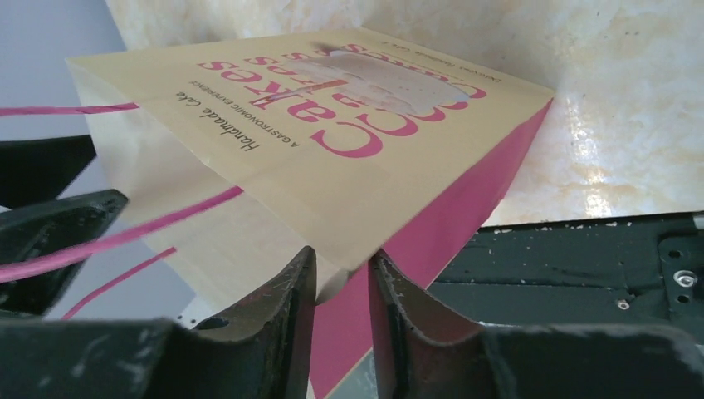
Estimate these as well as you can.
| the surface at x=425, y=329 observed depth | 2.7 in. |
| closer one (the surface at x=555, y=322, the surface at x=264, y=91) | The surface at x=264, y=91. |
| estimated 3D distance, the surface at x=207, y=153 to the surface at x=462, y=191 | 4.9 in. |
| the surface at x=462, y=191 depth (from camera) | 7.4 in. |
